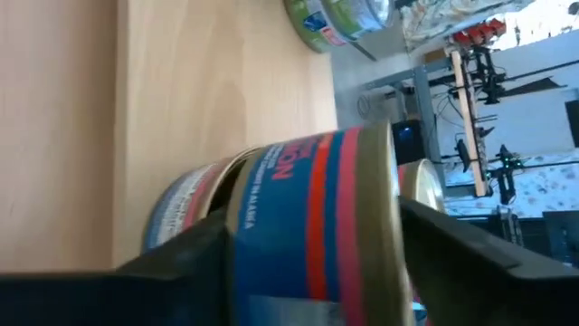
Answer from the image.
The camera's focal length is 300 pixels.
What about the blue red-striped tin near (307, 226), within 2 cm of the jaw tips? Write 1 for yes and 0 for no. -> 0
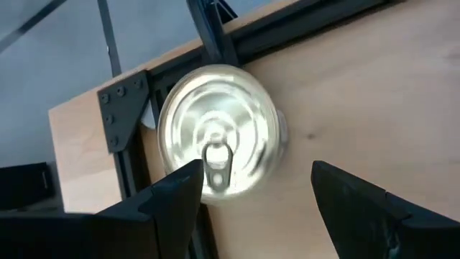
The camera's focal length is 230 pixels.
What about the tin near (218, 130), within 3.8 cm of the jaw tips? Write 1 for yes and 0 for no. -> 0
